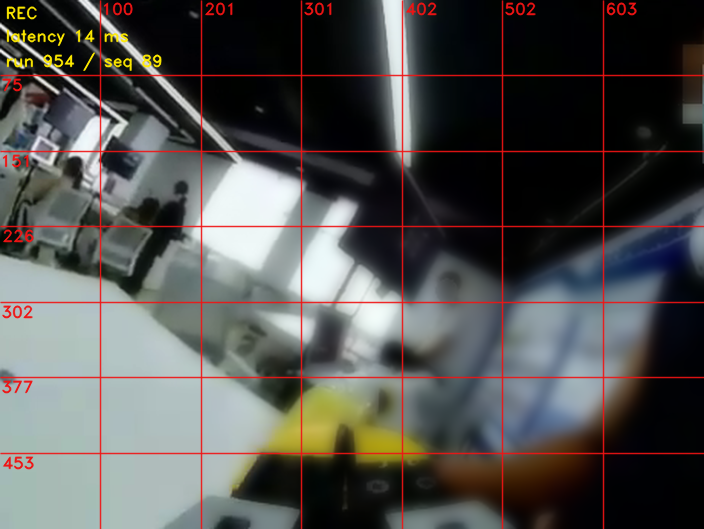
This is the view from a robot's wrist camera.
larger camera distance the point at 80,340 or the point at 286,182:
the point at 286,182
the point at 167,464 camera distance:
0.40 m
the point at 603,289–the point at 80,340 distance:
2.84 m
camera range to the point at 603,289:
1.86 m
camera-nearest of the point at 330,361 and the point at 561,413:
the point at 330,361
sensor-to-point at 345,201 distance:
5.34 m
